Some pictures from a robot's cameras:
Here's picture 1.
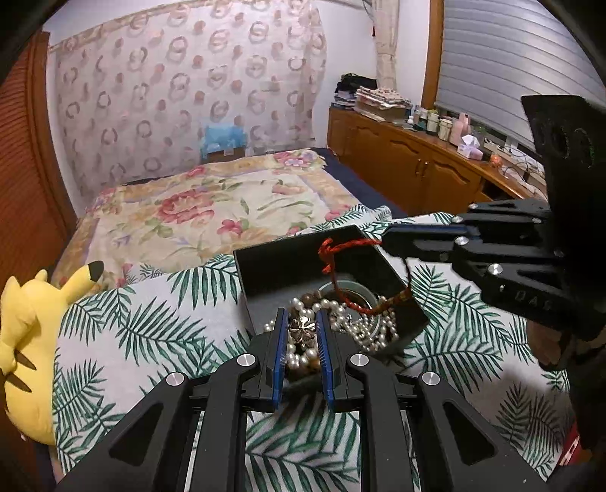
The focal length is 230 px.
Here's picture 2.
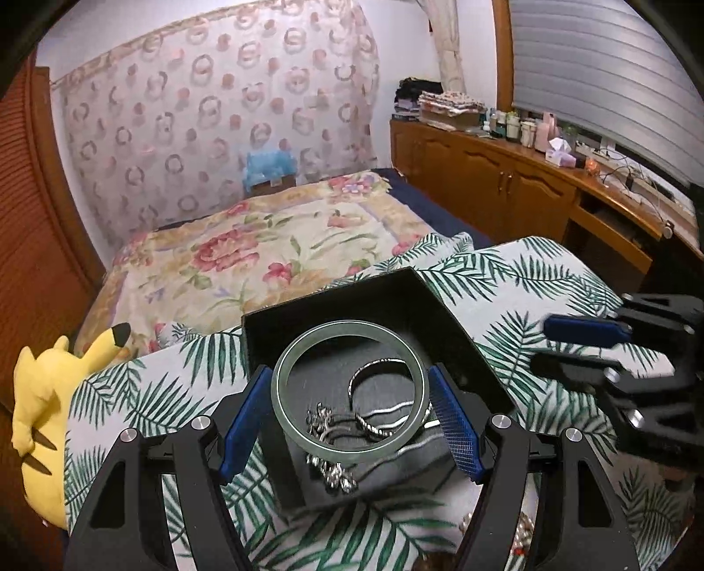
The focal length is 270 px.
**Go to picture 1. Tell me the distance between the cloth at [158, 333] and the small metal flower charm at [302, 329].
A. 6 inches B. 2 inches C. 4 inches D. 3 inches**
A. 6 inches

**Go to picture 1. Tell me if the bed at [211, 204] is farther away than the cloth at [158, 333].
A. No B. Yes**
B. Yes

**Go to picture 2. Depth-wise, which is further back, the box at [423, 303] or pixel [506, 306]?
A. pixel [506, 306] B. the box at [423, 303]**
A. pixel [506, 306]

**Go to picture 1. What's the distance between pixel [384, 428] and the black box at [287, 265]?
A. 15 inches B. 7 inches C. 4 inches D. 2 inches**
B. 7 inches

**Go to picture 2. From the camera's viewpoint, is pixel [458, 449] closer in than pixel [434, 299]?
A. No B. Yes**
B. Yes

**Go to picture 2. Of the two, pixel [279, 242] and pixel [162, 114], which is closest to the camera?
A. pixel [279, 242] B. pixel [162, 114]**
A. pixel [279, 242]

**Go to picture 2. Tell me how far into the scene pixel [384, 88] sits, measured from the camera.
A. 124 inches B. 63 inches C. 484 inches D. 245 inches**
B. 63 inches

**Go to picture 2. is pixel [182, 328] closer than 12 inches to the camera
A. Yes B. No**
B. No

